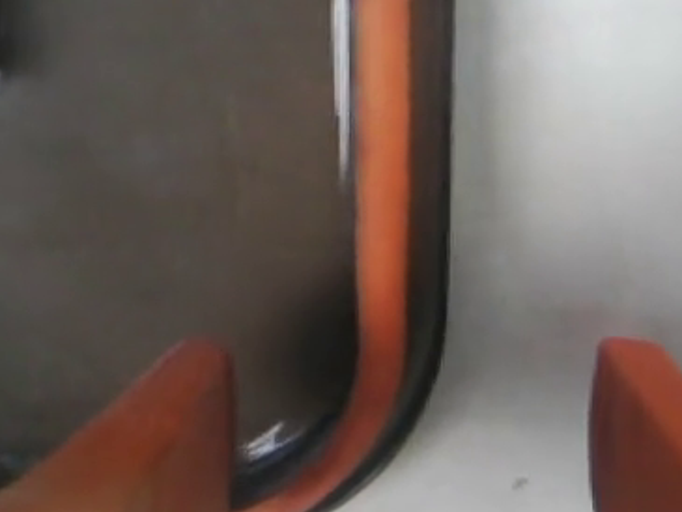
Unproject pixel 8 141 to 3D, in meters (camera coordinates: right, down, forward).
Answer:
(-0.046, -0.016, 0.133)

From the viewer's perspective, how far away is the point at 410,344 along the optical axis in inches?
5.04

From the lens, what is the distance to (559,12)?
121mm

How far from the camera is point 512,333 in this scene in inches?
5.55

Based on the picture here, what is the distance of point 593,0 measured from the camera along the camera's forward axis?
0.120 meters

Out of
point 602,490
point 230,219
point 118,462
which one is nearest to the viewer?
point 118,462

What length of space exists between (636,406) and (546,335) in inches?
1.59

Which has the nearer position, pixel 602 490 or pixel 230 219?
pixel 602 490

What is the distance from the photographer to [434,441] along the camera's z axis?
150 millimetres

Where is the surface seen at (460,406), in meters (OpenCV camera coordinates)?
(0.019, 0.023, 0.147)

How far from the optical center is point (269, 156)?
0.428 ft

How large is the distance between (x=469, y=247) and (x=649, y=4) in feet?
0.141

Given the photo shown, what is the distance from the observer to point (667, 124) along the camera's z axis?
0.126 m

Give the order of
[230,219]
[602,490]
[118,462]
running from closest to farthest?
[118,462] < [602,490] < [230,219]

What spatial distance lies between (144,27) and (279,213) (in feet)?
0.104

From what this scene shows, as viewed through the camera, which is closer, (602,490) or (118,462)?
(118,462)

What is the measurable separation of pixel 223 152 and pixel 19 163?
29 millimetres

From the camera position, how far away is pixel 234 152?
0.131 m

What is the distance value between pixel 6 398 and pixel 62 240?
2.8cm

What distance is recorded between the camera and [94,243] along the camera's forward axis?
0.454 ft

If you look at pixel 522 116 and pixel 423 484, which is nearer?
pixel 522 116

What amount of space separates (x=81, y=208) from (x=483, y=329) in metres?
0.062

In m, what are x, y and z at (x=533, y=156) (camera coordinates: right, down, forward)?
(0.028, -0.014, 0.130)
